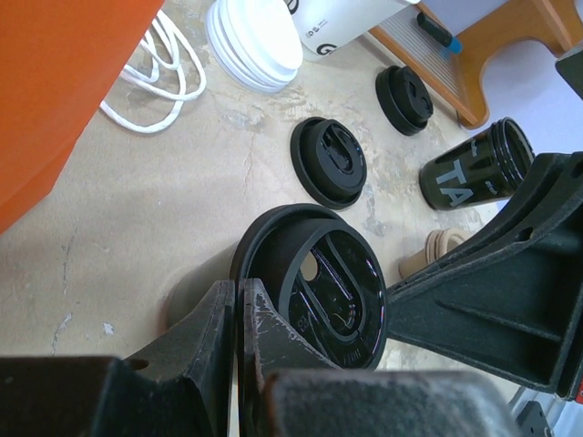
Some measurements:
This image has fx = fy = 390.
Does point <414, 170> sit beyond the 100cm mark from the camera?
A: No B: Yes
A: No
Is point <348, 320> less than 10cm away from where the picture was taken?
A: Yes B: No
B: No
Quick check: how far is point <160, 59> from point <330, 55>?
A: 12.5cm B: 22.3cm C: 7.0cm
B: 22.3cm
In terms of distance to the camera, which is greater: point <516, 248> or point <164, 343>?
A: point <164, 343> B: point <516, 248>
B: point <516, 248>
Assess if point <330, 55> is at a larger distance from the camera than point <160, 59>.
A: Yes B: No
A: Yes
